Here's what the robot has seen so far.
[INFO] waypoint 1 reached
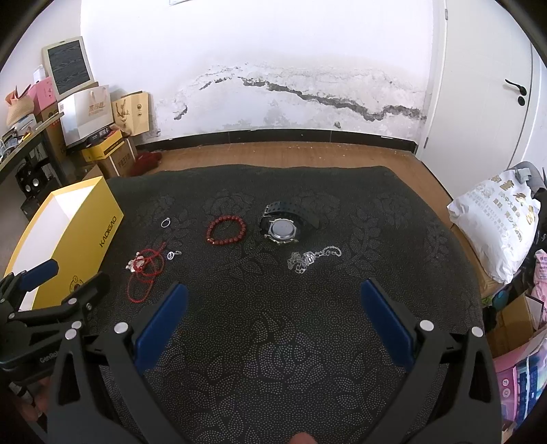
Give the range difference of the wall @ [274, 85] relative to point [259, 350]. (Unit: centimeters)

Around 103.1 centimetres deeper.

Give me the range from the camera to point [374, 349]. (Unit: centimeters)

Approximately 19.9 centimetres.

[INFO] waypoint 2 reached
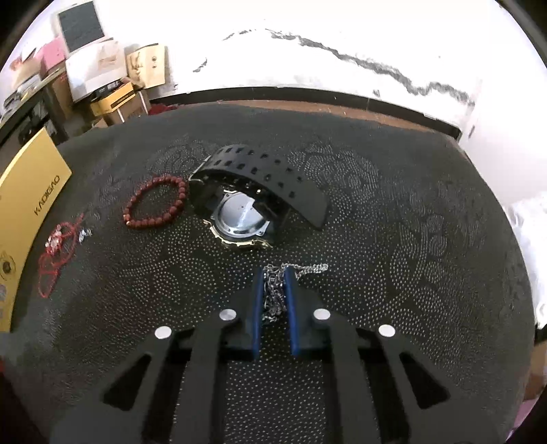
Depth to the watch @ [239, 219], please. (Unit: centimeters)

It's about 13.5 centimetres away.

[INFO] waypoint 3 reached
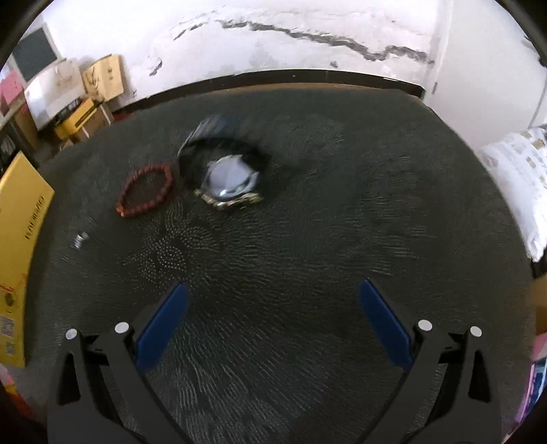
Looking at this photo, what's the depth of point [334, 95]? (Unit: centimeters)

I'd estimate 24.4 centimetres.

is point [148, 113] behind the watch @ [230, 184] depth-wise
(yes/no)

Yes

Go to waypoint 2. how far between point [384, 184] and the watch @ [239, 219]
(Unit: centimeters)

I get 13.2 centimetres.

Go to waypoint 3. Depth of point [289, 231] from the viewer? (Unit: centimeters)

It's 14.3 centimetres away.

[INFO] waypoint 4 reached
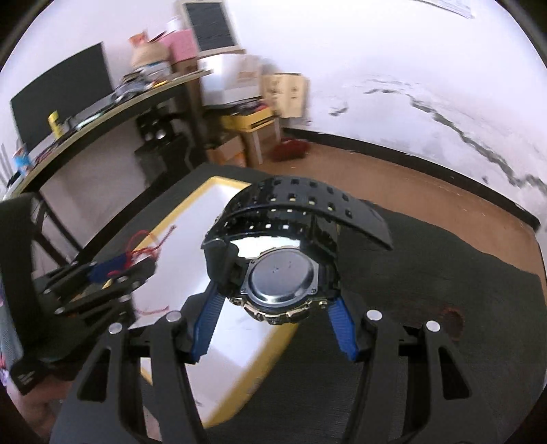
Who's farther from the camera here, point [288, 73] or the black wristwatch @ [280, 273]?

It would be point [288, 73].

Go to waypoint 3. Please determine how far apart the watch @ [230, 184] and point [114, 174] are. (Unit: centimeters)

They're about 17.4 centimetres apart.

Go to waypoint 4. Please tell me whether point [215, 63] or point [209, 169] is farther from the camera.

Point [215, 63], by depth.

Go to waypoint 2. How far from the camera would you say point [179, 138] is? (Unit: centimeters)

Roughly 22.8 centimetres from the viewpoint.

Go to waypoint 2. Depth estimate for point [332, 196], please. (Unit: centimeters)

Estimated at 16.3 centimetres.

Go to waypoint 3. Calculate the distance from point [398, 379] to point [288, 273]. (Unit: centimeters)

Best guess: 10.4 centimetres.

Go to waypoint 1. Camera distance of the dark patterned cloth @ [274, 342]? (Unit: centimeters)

21.6 centimetres from the camera.

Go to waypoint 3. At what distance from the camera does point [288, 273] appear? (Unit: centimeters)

Somewhere near 12.9 centimetres.

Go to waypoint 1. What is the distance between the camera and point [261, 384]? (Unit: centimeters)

The depth is 17.9 centimetres.

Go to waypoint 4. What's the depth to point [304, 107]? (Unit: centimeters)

Roughly 144.9 centimetres from the viewpoint.

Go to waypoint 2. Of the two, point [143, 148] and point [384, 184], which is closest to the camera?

Point [384, 184] is nearer the lens.

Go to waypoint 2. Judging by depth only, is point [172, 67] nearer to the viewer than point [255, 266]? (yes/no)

No

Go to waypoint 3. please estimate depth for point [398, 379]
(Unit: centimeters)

I'd estimate 8.6 centimetres.

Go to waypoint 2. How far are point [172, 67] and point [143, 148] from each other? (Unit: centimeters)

It comes to 149.7 centimetres.

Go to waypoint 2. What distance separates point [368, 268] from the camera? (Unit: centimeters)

The depth is 12.6 centimetres.

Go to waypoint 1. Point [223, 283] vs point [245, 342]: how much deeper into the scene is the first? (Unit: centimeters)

by 5.5 centimetres

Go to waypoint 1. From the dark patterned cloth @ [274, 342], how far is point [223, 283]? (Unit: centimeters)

10.4 centimetres or so.

